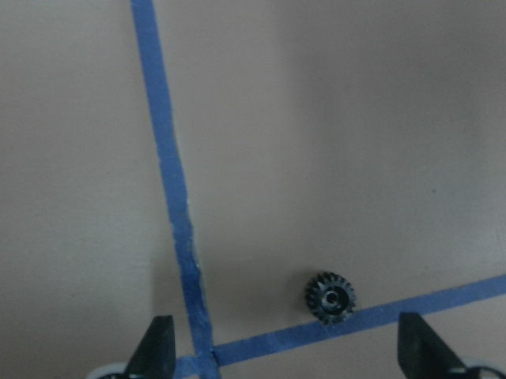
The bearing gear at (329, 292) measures 22 millimetres across.
